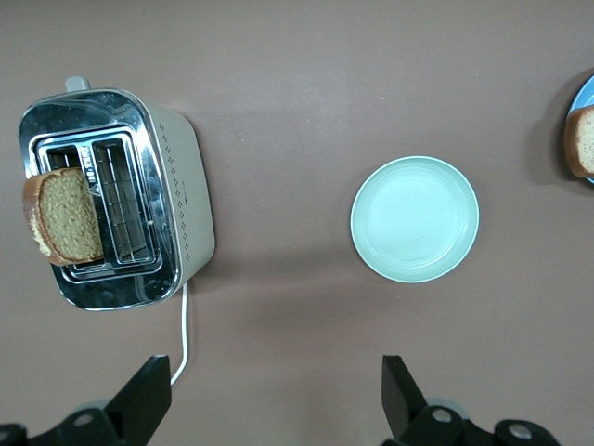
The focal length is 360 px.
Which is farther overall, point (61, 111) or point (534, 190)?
point (534, 190)

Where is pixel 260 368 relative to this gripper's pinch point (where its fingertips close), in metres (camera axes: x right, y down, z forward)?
(-0.059, 0.184, 0.462)

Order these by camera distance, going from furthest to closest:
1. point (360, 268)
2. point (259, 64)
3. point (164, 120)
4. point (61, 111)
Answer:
point (360, 268), point (259, 64), point (164, 120), point (61, 111)

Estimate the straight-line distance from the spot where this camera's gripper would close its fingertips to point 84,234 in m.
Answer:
0.342

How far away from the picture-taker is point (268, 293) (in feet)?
1.980

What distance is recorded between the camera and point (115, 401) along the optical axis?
11.6 cm

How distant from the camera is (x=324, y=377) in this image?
62.6 cm

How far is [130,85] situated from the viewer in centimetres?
55.5

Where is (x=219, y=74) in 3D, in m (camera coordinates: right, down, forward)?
(-0.124, -0.234, 0.550)

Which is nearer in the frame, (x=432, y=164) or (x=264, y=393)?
(x=432, y=164)

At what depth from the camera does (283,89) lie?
0.552 meters

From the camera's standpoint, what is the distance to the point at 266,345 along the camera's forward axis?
24.35 inches

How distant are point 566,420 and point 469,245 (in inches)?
14.82

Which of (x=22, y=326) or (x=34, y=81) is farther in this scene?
(x=22, y=326)

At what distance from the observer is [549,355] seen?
61.1 cm

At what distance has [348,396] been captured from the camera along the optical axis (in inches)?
24.83

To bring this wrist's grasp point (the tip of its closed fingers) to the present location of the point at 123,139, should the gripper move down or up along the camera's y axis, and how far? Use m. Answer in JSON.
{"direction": "up", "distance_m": 0.157}

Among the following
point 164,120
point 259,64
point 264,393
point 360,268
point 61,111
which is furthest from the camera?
point 264,393

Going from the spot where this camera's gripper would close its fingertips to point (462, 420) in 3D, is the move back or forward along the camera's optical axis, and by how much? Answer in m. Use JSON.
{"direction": "back", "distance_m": 0.063}

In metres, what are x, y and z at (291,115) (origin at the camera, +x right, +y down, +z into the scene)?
(-0.013, -0.173, 0.557)

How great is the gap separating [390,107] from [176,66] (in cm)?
33.4

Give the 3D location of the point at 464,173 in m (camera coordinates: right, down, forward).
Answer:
(0.260, -0.085, 0.566)

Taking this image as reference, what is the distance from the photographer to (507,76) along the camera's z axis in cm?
54.2

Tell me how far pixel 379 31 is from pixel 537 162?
0.321 meters

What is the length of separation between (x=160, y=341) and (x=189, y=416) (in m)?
0.152

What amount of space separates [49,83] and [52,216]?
0.315 m

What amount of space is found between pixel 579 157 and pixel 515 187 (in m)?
0.089
